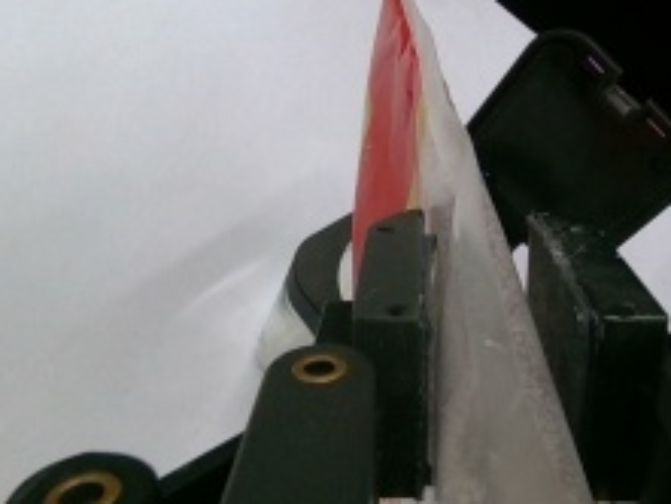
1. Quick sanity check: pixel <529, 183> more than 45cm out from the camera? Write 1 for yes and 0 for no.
0
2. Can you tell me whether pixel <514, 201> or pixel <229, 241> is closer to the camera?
pixel <514, 201>
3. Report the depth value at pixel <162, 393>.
about 28.0cm
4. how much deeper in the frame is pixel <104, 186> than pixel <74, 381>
about 4.6cm
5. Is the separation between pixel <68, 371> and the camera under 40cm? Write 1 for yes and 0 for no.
1
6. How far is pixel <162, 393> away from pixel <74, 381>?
about 3.4cm
